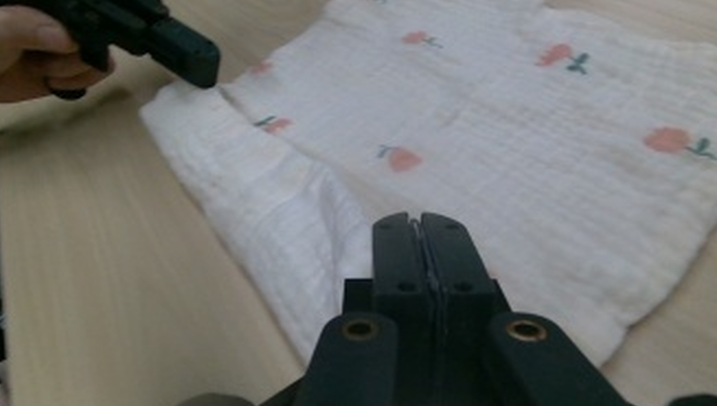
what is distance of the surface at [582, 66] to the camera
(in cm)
22.8 centimetres

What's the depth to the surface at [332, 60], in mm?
306 millimetres

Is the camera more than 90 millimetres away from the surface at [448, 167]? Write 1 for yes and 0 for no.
1

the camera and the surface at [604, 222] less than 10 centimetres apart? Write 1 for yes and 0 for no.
0

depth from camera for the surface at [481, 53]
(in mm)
260 millimetres

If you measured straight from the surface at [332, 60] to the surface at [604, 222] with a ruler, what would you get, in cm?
19.7 centimetres

